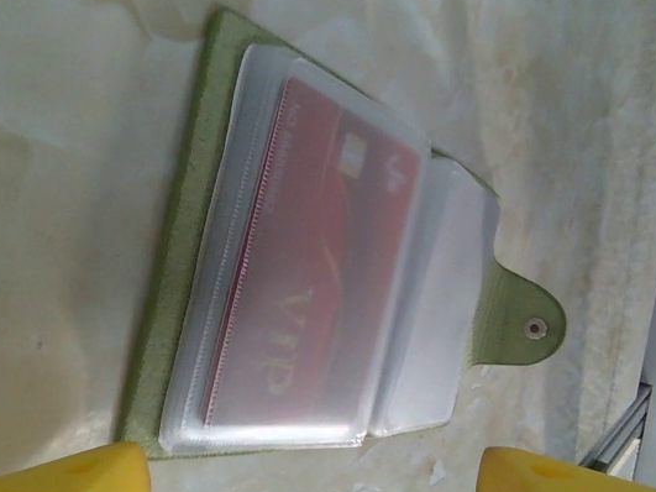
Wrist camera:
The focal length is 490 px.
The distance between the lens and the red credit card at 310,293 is 131 mm.
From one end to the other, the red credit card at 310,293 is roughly 85 mm.
